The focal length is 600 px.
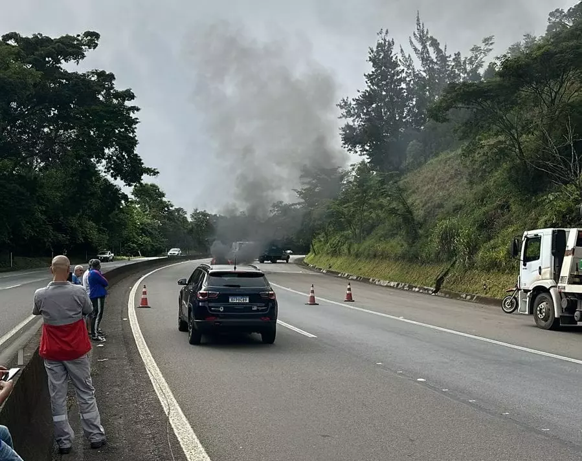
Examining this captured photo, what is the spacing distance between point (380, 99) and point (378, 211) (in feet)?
104

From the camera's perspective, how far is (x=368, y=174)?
45094 mm

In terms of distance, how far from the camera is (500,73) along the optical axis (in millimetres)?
23922

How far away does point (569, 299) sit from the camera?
14594 millimetres

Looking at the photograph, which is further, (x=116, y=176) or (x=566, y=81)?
(x=116, y=176)

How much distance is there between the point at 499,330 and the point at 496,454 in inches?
385

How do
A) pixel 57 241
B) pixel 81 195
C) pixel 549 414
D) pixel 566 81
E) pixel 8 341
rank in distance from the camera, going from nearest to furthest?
pixel 549 414
pixel 8 341
pixel 566 81
pixel 81 195
pixel 57 241

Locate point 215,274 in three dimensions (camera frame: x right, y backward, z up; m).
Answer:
(-1.52, -12.02, -0.88)

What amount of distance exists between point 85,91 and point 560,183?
108ft

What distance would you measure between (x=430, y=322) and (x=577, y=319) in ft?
11.5

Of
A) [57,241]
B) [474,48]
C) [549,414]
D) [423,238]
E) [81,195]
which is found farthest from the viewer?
[474,48]

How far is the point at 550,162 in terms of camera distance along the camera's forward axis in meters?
24.6

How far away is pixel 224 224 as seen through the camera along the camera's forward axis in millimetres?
39281

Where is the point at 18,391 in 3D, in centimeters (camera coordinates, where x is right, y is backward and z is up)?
(-219, -483, -130)

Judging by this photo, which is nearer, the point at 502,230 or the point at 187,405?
the point at 187,405

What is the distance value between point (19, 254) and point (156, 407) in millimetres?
55800

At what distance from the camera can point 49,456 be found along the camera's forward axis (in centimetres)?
534

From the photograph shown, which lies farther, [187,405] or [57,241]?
[57,241]

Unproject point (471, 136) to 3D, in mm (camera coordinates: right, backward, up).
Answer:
(8634, -28719, 4518)

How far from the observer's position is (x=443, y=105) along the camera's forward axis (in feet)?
86.2

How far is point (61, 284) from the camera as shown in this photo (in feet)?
19.0

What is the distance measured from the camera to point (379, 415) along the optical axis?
21.7 feet

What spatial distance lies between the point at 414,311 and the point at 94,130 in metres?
31.8
